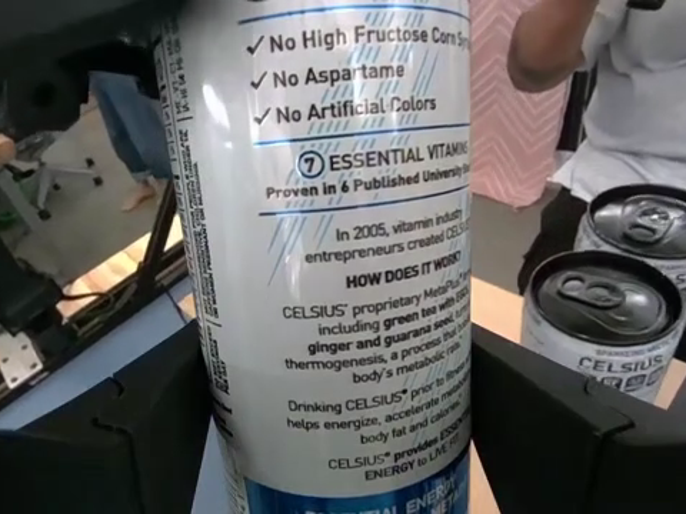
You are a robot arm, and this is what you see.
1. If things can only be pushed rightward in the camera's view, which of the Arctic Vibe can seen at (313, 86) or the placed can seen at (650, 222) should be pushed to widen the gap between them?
The placed can.
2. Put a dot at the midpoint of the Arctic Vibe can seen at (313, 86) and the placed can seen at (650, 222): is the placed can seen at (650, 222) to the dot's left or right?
Right.
